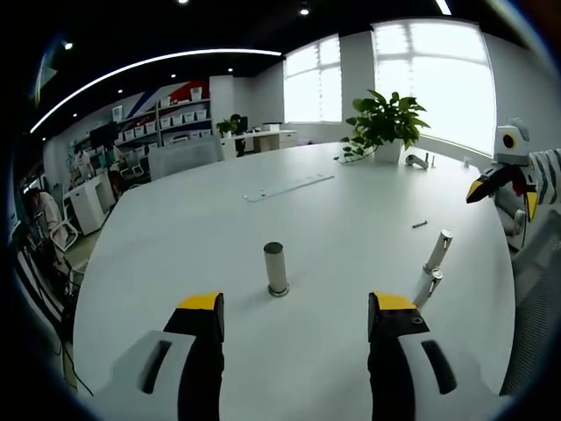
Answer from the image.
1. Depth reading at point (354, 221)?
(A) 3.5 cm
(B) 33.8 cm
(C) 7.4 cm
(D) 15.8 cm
(B) 33.8 cm
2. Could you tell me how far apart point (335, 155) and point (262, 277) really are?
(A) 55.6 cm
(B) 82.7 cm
(B) 82.7 cm
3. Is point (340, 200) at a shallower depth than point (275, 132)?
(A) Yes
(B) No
(A) Yes
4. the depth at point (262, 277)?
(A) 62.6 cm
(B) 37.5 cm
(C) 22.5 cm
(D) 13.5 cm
(C) 22.5 cm
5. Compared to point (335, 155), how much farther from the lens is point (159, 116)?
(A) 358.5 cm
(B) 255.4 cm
(B) 255.4 cm
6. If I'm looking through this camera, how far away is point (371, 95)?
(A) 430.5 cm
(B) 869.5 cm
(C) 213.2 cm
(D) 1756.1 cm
(C) 213.2 cm
